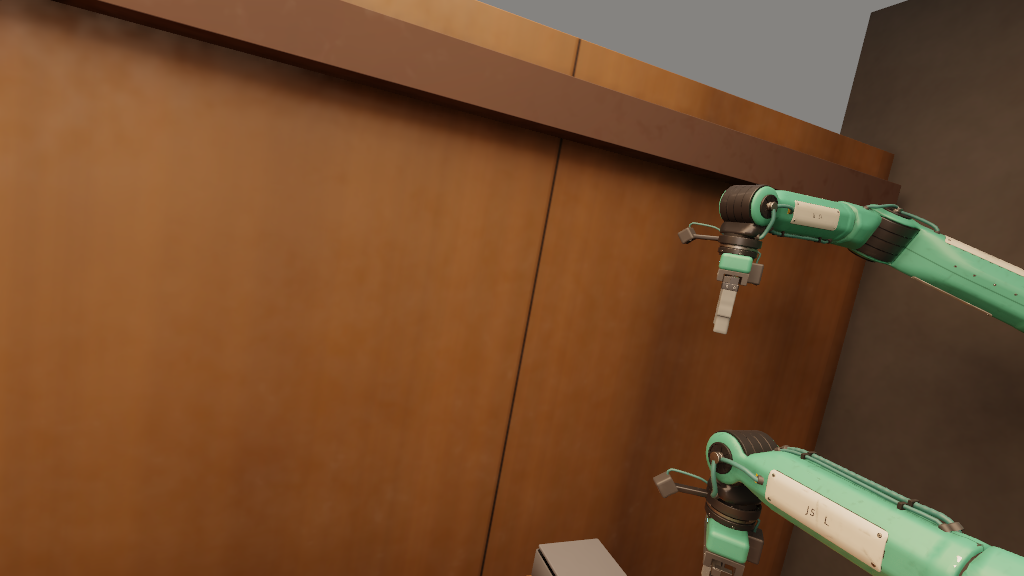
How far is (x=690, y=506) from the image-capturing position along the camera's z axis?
1312 mm

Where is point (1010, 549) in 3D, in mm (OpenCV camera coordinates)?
(1107, 581, 1044)

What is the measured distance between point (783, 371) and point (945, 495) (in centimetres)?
44.0

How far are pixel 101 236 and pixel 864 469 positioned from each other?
1.840 metres

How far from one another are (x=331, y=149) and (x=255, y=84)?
0.147m

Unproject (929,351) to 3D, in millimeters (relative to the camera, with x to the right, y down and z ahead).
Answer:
(1085, 165, 1222)

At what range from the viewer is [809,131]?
1220 millimetres

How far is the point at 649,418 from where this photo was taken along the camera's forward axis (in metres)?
1.200

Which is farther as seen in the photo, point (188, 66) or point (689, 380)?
point (689, 380)

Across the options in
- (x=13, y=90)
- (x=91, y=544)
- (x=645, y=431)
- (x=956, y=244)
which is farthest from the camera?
(x=645, y=431)

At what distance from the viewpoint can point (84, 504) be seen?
0.789 meters

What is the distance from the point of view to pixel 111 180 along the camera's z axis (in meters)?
0.724

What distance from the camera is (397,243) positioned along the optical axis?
2.940 ft

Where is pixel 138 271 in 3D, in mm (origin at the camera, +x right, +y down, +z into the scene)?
(-602, -27, 758)

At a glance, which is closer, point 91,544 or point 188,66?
point 188,66

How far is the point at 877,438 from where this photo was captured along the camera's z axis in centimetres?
130.9

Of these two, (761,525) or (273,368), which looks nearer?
(273,368)

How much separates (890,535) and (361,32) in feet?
3.026

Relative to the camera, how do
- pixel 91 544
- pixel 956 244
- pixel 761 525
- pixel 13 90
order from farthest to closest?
pixel 761 525 > pixel 956 244 > pixel 91 544 > pixel 13 90

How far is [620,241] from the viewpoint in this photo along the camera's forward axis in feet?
3.523

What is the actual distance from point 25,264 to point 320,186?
17.16 inches

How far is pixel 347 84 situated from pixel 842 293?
1.425 m

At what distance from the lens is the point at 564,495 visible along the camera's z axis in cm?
114.7
